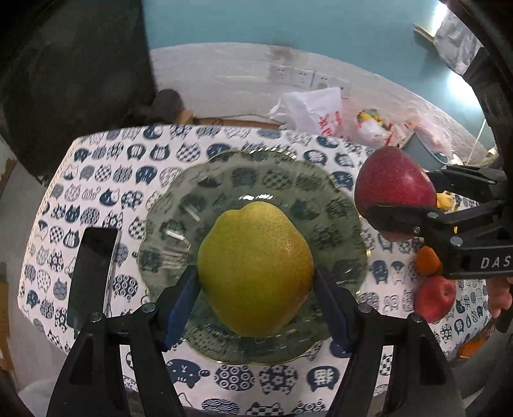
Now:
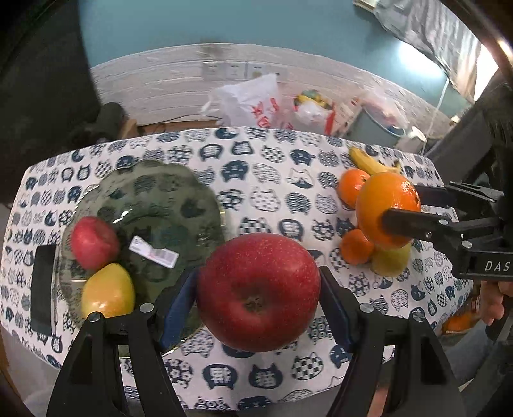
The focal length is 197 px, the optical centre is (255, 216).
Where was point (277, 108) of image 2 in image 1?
[339, 122]
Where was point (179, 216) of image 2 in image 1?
[288, 217]
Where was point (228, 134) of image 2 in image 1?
[329, 143]
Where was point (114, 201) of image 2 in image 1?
[205, 190]
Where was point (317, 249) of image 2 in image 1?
[401, 260]
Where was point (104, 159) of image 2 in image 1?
[190, 142]
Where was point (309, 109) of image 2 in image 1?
[372, 128]
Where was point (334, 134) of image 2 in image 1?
hidden
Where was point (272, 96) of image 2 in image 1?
[337, 110]
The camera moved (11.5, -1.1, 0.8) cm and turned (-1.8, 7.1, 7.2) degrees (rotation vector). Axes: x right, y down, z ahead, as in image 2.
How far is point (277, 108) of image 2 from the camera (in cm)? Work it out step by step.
Match in image 1: (339, 122)
Lens distortion: too large to triangulate
Depth by eye ≈ 68.4 cm
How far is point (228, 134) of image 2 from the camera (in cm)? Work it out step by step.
Match in image 1: (329, 143)
Lens distortion: too large to triangulate
Depth by eye ≈ 30.4 cm
